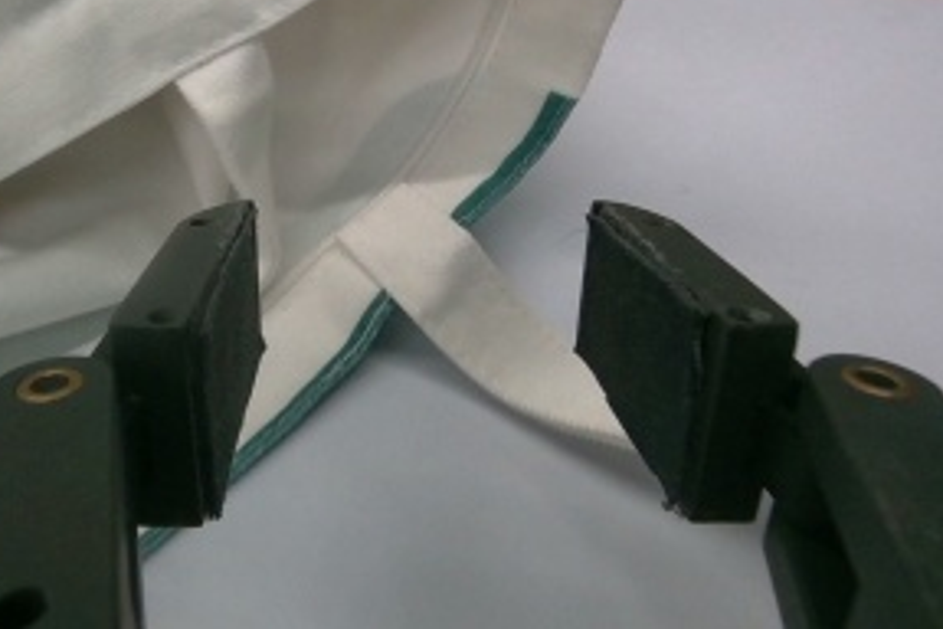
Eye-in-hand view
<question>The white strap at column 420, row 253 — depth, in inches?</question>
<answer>6.7 inches.</answer>
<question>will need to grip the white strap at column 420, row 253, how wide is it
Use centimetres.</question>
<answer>2.1 centimetres.</answer>
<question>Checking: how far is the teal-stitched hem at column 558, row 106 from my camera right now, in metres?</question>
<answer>0.173 metres.</answer>
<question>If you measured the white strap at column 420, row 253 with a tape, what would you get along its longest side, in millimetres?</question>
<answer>76 millimetres.</answer>
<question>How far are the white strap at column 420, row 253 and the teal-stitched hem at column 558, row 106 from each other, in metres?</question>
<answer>0.049 metres.</answer>
